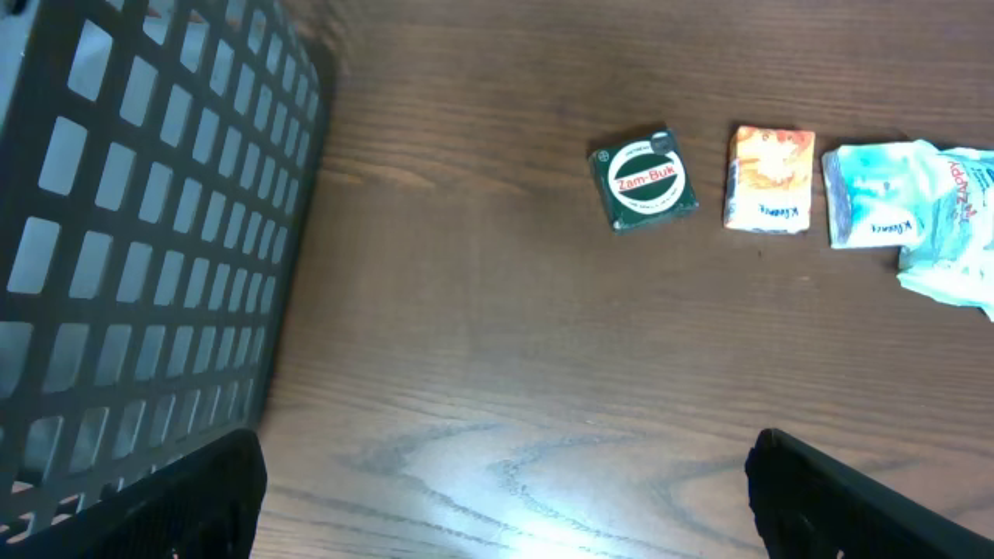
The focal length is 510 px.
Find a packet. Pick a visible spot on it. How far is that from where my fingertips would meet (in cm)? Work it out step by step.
Where the fingertips would meet: at (495, 459), depth ≈ 9.5 cm
Packet: at (768, 204), depth ≈ 36.1 cm
Ahead = object depth − fingertip depth = 36.1 − 9.5 = 26.6 cm
Right of the fingertips ≈ 19.4 cm
Down from the fingertips ≈ -8.9 cm
Distance = √(ahead² + right² + down²) = √(26.6² + 19.4² + (-8.9)²) = 34.1 cm
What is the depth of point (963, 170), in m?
0.346
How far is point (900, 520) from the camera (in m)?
0.061
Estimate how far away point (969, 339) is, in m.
0.367
